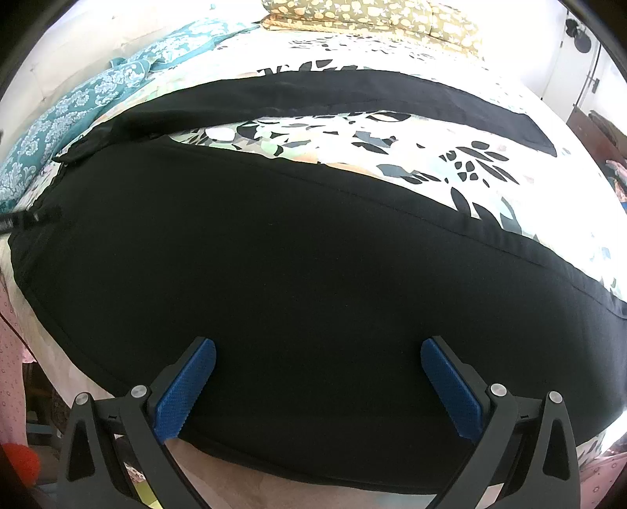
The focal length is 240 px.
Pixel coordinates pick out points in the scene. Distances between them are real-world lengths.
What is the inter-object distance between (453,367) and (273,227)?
4.46 inches

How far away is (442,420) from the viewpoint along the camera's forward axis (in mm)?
84

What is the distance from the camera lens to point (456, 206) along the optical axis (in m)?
0.152

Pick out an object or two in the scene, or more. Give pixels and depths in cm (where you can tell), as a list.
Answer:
- teal patterned blanket (78, 105)
- bed (450, 156): 18.7 cm
- olive flowered pillow (372, 16)

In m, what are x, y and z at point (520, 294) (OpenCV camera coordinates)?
(0.129, 0.016, 0.112)

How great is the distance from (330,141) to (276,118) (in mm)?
91

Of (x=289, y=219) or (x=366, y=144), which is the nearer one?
(x=289, y=219)

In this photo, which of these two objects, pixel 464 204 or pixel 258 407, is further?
pixel 464 204

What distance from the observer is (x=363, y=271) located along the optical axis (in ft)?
0.393

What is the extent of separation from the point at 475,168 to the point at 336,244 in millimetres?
174

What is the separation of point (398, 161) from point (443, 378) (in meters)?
0.164

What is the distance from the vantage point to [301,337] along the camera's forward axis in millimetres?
105

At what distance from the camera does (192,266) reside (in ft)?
0.399

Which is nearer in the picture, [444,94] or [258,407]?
[258,407]

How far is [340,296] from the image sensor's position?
0.373ft

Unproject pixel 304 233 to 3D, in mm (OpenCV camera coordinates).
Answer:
(-7, -20, 130)

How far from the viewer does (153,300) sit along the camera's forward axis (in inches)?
4.41

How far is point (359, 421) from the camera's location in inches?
3.43
